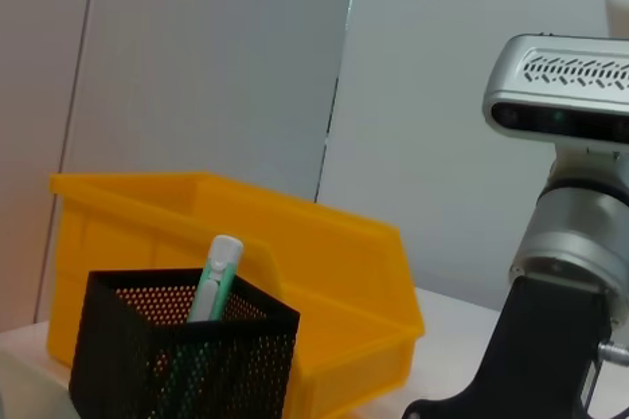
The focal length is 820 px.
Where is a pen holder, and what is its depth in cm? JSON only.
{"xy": [147, 364], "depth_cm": 31.9}
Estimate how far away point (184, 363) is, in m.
0.33
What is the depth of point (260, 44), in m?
0.80
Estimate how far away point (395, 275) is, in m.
0.54
